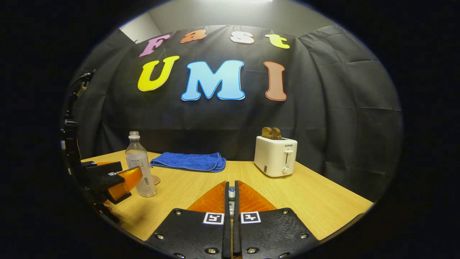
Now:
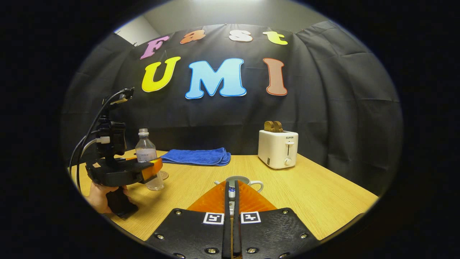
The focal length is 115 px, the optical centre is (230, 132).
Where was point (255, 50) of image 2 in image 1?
[256, 52]
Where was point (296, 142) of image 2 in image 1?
[295, 150]
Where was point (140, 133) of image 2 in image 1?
[130, 136]
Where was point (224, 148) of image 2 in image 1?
[219, 153]
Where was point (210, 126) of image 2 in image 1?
[205, 129]
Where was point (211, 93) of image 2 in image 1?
[208, 95]
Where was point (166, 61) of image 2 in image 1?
[164, 60]
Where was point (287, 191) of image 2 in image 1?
[285, 202]
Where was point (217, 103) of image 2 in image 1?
[214, 106]
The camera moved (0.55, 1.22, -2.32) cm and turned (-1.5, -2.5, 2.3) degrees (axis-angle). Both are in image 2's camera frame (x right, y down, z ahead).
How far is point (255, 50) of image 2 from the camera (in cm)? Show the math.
Same point in image 1: (256, 52)
Lens distortion: too large to triangulate
Estimated depth: about 59.1 cm
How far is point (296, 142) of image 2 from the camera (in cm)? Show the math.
Same point in image 1: (295, 150)
Lens distortion: too large to triangulate
Estimated depth: about 40.3 cm
